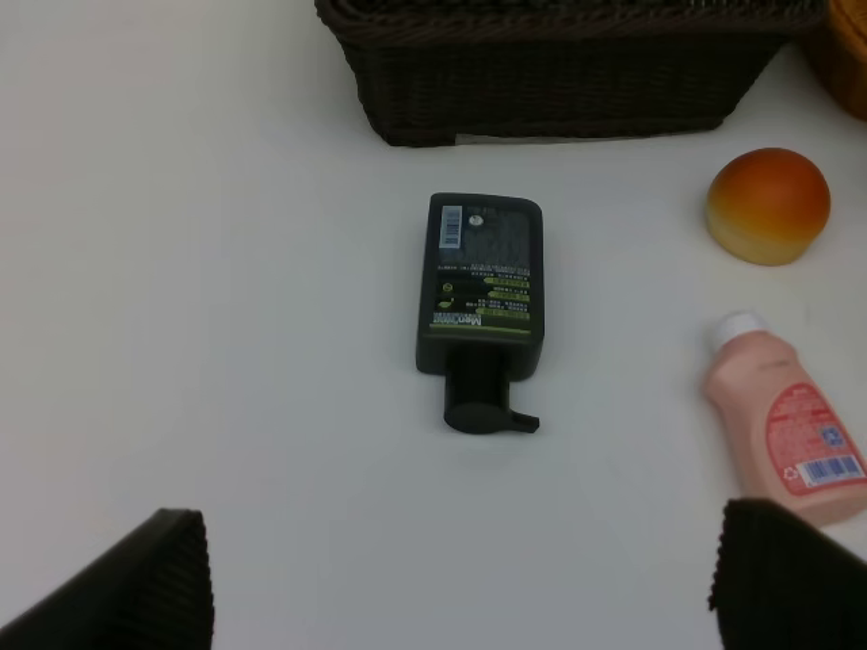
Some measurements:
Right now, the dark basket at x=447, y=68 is 0.39m from the gripper tips.
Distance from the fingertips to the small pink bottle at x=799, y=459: 0.30m.
